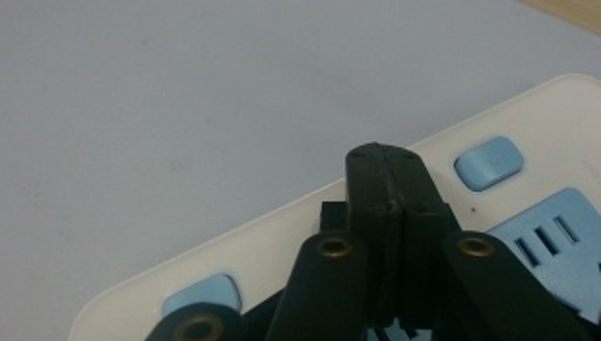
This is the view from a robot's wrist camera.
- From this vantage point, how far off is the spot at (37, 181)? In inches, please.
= 6.3
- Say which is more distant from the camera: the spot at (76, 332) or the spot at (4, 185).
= spot at (4, 185)
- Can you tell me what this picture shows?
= A dark robot gripper is poised over what looks like a white power strip with blue parts, lying on a plain greyish surface.
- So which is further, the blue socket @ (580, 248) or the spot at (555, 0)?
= spot at (555, 0)
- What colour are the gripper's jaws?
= The gripper's jaws are black.
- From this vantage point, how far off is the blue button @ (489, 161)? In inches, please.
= 4.4
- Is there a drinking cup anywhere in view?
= No, there isn't one.
